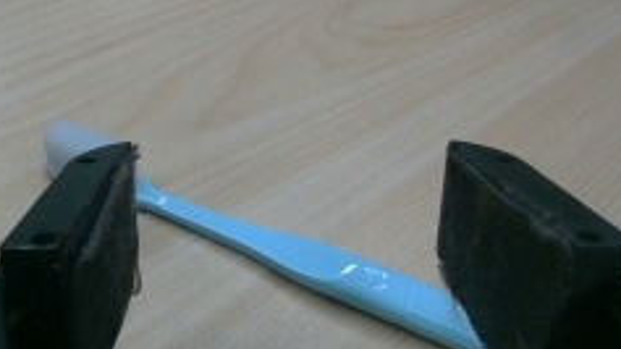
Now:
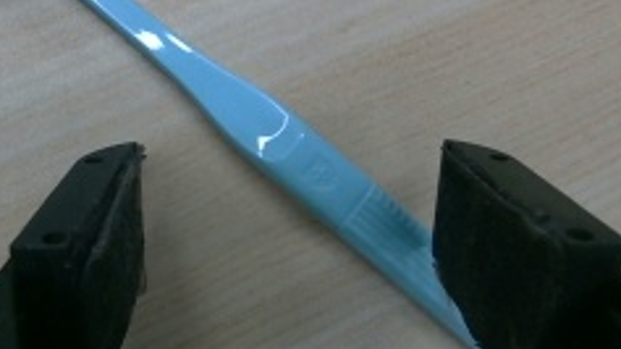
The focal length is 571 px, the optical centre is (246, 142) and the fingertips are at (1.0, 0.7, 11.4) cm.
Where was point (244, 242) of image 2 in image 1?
out of view
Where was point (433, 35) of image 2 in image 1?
[423, 178]
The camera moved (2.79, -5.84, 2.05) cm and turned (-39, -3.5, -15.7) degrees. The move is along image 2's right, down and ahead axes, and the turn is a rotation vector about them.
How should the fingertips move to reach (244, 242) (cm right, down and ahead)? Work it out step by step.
In image 1: out of view, so can't triangulate
Depth: about 11.5 cm
Right of the camera = (x - centre x) * depth / focal length = (244 - 246) * 11.5 / 571 = 0.0 cm
Down from the camera = (y - centre y) * depth / focal length = (242 - 142) * 11.5 / 571 = 2.0 cm
Offset = (right, down, depth) - fingertips = (0.0, 2.0, 11.5) - (1.0, 0.7, 11.4) = (-1.0, 1.3, 0.1) cm
Between the fingers? maybe
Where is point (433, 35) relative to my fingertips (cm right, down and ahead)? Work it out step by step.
In image 1: (423, 178)
Lens distortion: small
Corrected for the turn = (423, 178) rotated by (39, 3.5, 15.7) degrees = (542, -191)
Disparity in y = -191 - 35 = -226 px
Pixels from centre = -191 - 142 = -333 px
Depth = (focal length * move down - pixels from centre * move ahead) / disparity = (571 * (-5.84) - (-333) * 2.05) / (-226) = (-3334.64 - (-682.65)) / (-226) = -2651.99 / (-226) = 11.7 cm
Right of the camera = (x - centre x) * depth / focal length = (433 - 246) * 11.7 / 571 = 3.8 cm
Down from the camera = (y - centre y) * depth / focal length = (35 - 142) * 11.7 / 571 = -2.2 cm
Offset = (right, down, depth) - fingertips = (3.8, -2.2, 11.7) - (1.0, 0.7, 11.4) = (2.8, -2.9, 0.3) cm
Between the fingers? no
